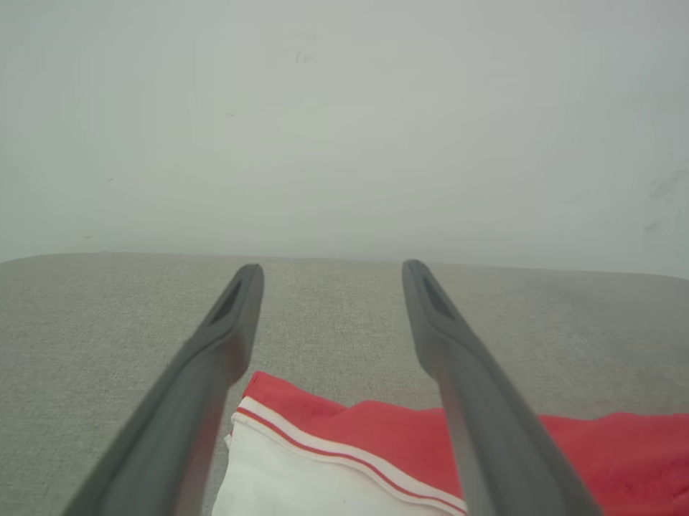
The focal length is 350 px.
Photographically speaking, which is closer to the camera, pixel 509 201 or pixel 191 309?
pixel 191 309

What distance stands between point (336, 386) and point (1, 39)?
0.676 meters

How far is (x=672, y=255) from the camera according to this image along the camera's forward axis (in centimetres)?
77.4

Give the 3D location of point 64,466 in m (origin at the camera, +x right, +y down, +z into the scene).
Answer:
(-0.178, 0.133, 0.221)

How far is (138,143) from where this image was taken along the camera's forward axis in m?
0.567

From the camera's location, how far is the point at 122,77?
51.7cm

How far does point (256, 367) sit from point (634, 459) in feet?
0.956

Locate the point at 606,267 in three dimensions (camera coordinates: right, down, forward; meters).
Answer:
(0.589, 0.022, 0.773)

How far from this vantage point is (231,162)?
593mm

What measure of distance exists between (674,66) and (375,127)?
0.543 m

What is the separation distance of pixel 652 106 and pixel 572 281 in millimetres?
406

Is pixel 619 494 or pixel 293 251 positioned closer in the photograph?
pixel 619 494

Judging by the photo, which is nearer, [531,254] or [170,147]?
[170,147]

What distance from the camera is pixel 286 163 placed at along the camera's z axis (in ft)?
1.966

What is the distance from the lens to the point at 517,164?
63.6cm

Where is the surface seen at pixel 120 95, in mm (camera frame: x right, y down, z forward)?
(-345, -251, 530)

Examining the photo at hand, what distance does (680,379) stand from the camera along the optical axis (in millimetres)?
330

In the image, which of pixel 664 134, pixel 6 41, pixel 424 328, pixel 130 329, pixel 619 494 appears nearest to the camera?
pixel 424 328

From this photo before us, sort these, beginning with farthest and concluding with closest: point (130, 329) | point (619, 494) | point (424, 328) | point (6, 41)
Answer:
1. point (6, 41)
2. point (130, 329)
3. point (619, 494)
4. point (424, 328)

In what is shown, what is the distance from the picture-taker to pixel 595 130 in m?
0.617

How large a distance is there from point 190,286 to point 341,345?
0.644 ft

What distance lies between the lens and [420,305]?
0.283ft

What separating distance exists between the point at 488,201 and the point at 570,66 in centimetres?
25.8
